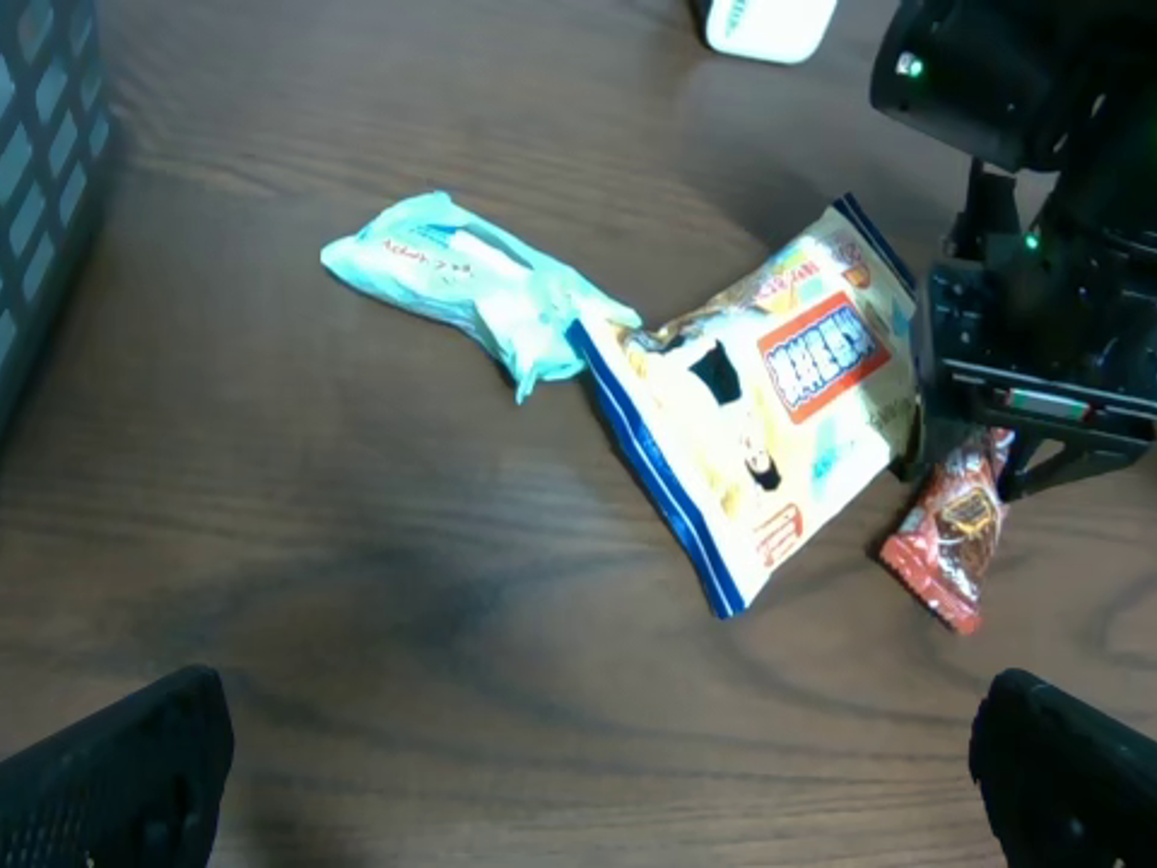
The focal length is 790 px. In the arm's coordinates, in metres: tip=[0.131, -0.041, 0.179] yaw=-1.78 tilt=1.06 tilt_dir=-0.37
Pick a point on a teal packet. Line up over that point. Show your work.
Teal packet: at (432, 261)
Spot straight below the gripper: (431, 857)
Gap right in the picture: about -0.031 m
Gap up in the picture: about 0.226 m
Picture right, in the arm's axes = (cos(yaw), sin(yaw)) = (cos(-1.78), sin(-1.78)) = (-0.208, -0.978)
Picture up, in the arm's axes = (-sin(yaw), cos(yaw)) = (0.978, -0.208)
Move = gap right * picture right + gap up * picture up = -0.031 * (-0.208, -0.978) + 0.226 * (0.978, -0.208) = (0.227, -0.017) m
Target = tip + move = (0.131, -0.041) + (0.227, -0.017) = (0.358, -0.058) m
Length of the move = sqrt(0.227^2 + (-0.017)^2) = 0.228 m
Already lined up (within 0.02 m)? 0.228 >= 0.02, so no
